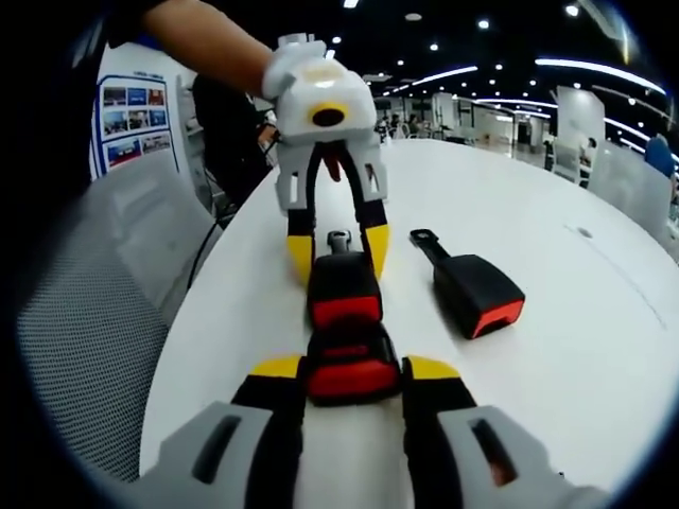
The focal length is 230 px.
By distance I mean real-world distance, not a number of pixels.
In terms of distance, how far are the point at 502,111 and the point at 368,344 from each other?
6.831 meters

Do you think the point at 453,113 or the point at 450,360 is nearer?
the point at 450,360

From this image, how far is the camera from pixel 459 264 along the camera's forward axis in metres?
0.160

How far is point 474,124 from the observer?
4425 millimetres

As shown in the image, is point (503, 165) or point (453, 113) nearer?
point (503, 165)

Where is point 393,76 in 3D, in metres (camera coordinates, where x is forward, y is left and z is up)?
(4.342, -1.204, 4.817)

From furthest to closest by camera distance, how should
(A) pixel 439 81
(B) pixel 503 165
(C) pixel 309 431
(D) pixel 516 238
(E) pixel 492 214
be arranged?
(A) pixel 439 81 → (B) pixel 503 165 → (E) pixel 492 214 → (D) pixel 516 238 → (C) pixel 309 431

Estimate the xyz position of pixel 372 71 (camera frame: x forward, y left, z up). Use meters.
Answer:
(4.198, -0.655, 4.821)

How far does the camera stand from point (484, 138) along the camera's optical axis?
4.442m

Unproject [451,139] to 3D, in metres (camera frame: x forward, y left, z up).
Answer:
(4.253, -2.417, 2.795)

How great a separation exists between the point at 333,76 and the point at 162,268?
0.894 ft

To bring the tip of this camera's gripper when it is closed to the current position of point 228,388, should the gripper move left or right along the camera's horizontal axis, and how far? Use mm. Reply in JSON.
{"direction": "left", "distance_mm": 83}

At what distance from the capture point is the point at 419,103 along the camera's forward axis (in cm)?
477.1

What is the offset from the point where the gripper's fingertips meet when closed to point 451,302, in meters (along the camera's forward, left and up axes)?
(0.023, -0.072, 0.030)

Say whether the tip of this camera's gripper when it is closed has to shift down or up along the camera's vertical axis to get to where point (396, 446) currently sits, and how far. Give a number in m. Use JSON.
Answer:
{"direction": "down", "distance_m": 0.035}

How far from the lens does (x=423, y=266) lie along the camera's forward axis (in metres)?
0.206

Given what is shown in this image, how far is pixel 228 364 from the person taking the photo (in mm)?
132

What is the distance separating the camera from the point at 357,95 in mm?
121

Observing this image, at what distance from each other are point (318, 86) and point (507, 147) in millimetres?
6451

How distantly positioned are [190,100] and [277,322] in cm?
274.4

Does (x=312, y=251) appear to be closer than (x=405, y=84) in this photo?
Yes

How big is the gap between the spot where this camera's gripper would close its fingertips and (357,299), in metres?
0.039

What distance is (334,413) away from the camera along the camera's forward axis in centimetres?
10.4

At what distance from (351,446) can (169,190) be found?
0.374 meters

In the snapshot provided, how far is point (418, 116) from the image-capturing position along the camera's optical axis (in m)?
4.918

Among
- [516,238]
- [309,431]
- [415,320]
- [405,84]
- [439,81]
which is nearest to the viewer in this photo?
[309,431]

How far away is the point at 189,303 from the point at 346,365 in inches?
7.29
